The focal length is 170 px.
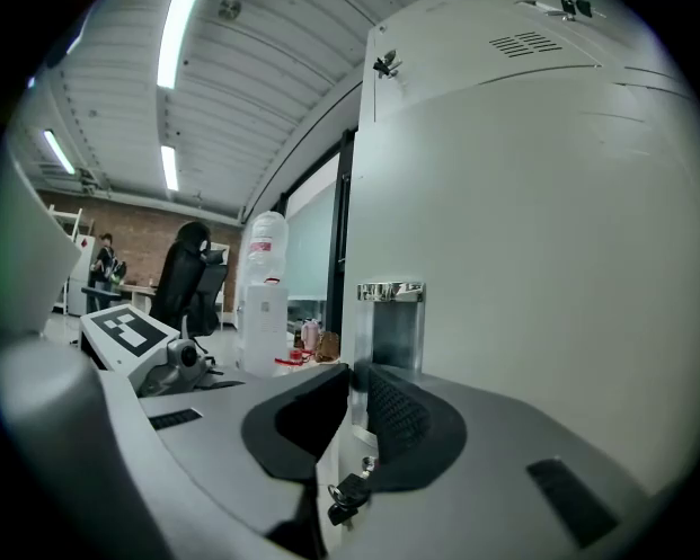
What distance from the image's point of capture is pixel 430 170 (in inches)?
5.04

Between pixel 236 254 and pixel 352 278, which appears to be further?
pixel 236 254

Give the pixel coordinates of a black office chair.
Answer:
(191, 277)

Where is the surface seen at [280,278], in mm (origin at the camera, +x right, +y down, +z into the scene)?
(-521, -8, 1225)

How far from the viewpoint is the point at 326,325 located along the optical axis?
1391 millimetres

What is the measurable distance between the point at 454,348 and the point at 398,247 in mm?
94

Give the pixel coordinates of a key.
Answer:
(345, 496)

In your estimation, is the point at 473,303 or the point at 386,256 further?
the point at 386,256

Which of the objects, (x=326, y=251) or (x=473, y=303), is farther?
(x=326, y=251)

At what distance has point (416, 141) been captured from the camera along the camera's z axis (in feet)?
0.453

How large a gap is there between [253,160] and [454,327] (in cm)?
356.7

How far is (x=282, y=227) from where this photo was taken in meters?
1.244

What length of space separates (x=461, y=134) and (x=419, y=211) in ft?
0.279

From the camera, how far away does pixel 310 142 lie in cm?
186.7

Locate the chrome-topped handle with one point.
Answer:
[390,295]

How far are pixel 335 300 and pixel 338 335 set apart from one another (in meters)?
0.285

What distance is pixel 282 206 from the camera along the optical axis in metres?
2.952

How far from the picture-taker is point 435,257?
122 mm

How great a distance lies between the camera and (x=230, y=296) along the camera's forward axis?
3.754 metres

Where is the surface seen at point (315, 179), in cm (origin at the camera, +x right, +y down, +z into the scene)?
(-51.0, -143.9, 222.3)
